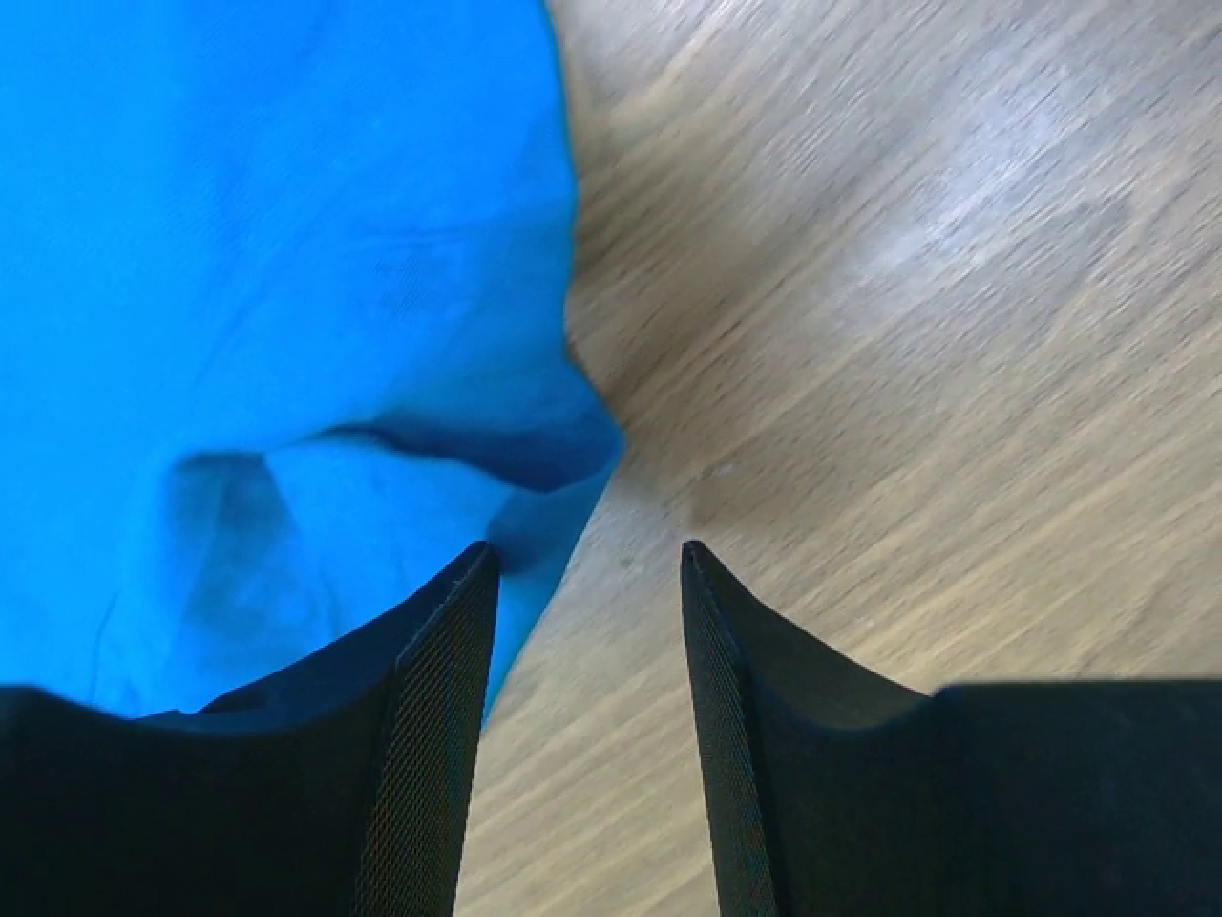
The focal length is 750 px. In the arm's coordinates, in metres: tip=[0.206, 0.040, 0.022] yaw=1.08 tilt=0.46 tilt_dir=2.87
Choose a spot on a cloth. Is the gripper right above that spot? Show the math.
Cloth: pixel (291, 383)
Where the gripper would land: (594, 530)
Offset right in the picture ≈ -0.060 m
Offset up in the picture ≈ 0.034 m
Picture right, in the arm's axes = (cos(yaw), sin(yaw)) = (cos(1.08), sin(1.08)) = (0.471, 0.882)
Picture up, in the arm's axes = (-sin(yaw), cos(yaw)) = (-0.882, 0.471)
Move = offset right · picture right + offset up · picture up = -0.060 · (0.471, 0.882) + 0.034 · (-0.882, 0.471) = (-0.058, -0.037) m
Goal = tip + move = (0.206, 0.040) + (-0.058, -0.037) = (0.148, 0.003) m
Length of the move = √((-0.058)² + (-0.037)²) = 0.069 m
Lined up (within 0.02 m)? 0.069 ≥ 0.02, so no
